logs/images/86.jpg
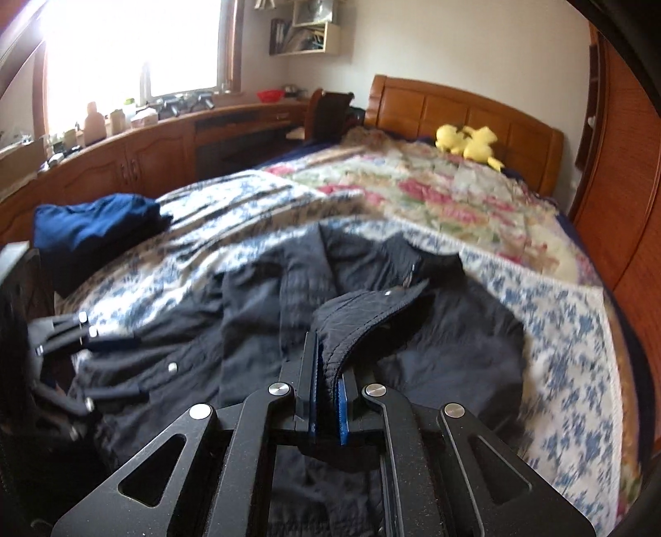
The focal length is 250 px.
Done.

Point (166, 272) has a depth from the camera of 16.8 inches.
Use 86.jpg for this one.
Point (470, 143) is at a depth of 46.9 inches.
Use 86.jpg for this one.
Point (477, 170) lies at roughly 44.1 inches from the camera.
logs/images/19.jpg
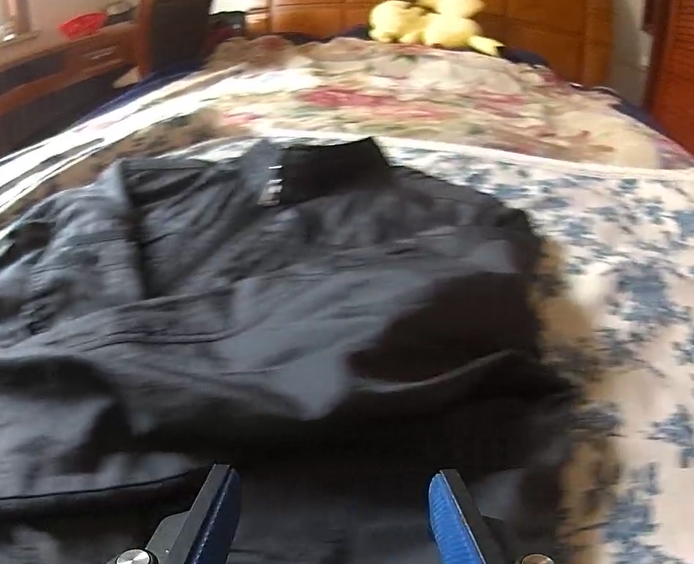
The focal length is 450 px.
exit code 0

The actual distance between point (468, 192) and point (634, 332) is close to 7.5 inches.
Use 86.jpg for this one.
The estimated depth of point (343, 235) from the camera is 20.4 inches.
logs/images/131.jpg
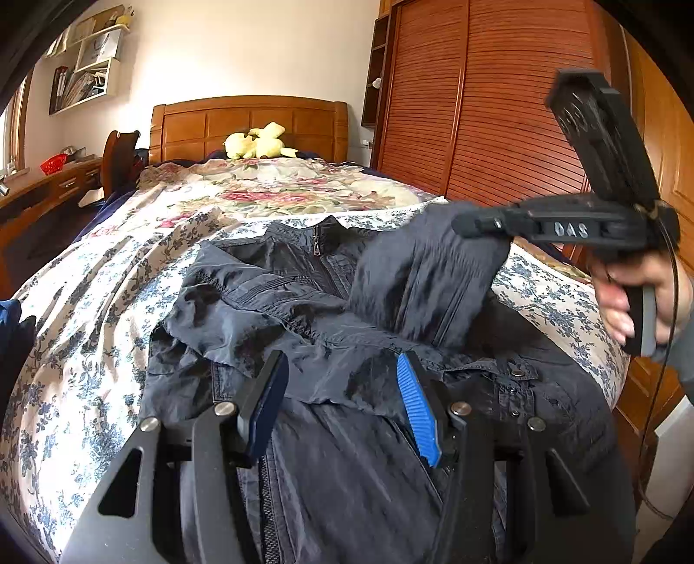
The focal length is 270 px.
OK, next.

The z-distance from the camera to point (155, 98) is 43.9 inches.
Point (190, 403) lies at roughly 7.8 inches from the camera.
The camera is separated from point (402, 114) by 52.2 inches.
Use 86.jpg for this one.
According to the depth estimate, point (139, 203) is 18.6 inches from the camera.
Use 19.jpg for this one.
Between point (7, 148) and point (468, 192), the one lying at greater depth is point (7, 148).
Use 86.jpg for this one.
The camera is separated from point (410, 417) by 2.8 inches.
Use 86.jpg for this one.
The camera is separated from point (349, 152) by 46.1 inches.
